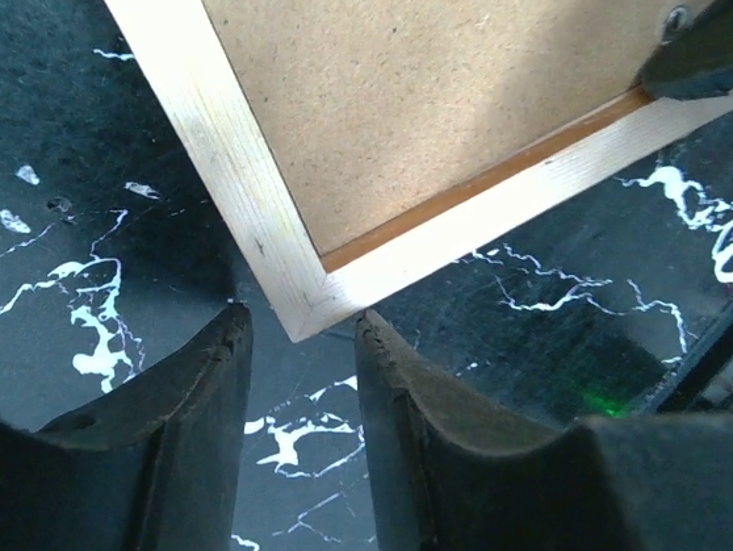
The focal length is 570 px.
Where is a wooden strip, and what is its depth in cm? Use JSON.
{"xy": [635, 99], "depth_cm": 14.8}
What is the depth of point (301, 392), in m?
0.178
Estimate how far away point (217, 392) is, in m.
0.098
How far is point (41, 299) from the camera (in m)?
0.136
